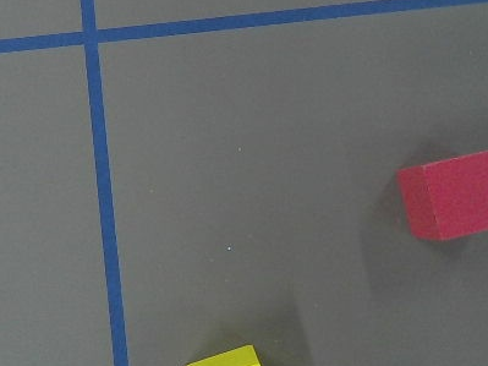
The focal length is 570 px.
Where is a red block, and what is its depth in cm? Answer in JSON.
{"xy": [455, 198], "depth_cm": 36.3}
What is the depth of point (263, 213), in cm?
41.1
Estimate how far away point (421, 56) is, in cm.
42.4
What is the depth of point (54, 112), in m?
0.417
